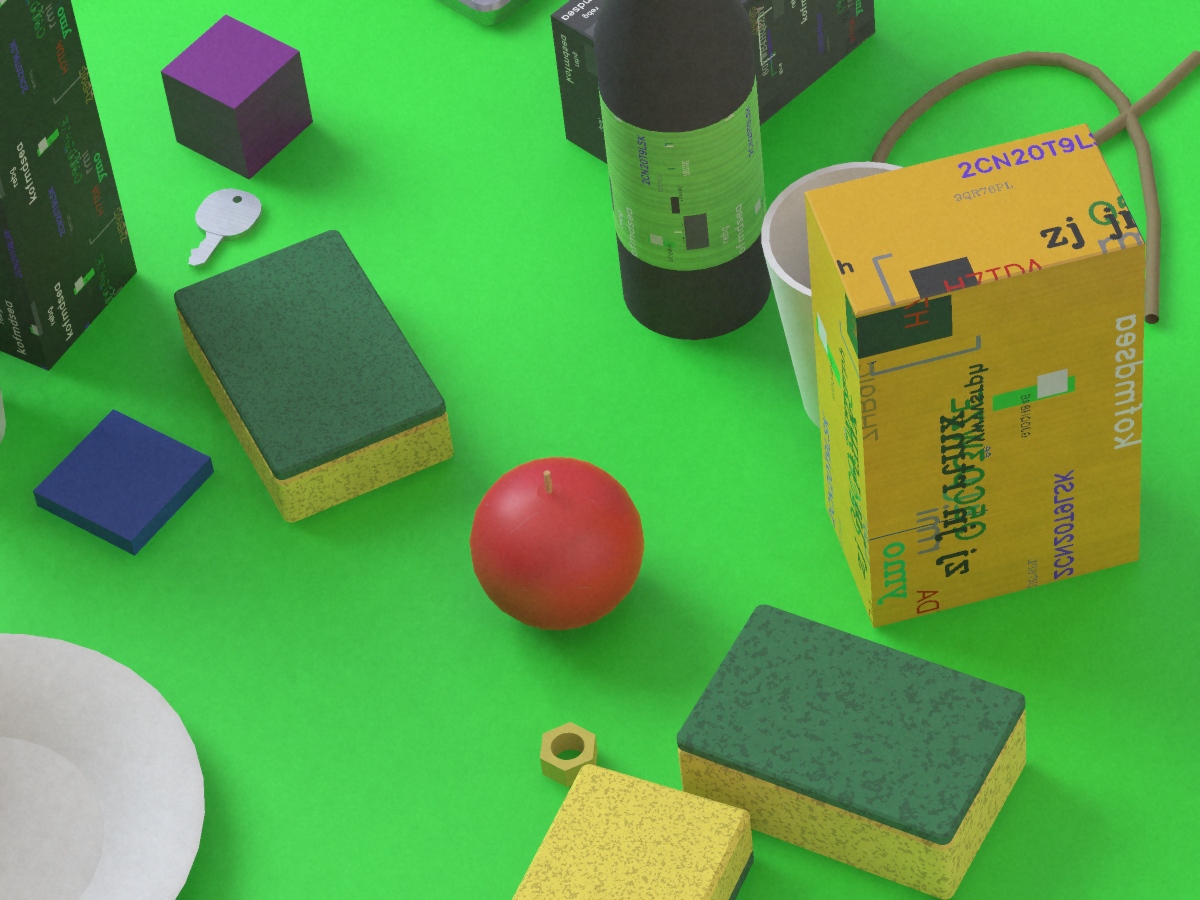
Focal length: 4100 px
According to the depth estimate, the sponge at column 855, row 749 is 1.44 m from the camera.
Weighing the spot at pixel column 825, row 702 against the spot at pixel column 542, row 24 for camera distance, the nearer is the spot at pixel column 825, row 702.
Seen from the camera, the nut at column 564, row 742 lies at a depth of 1.49 m.
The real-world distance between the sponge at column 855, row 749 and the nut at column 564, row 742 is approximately 0.12 m.
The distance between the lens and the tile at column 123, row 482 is 1.59 m.
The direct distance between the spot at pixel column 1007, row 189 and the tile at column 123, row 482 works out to 0.38 m.
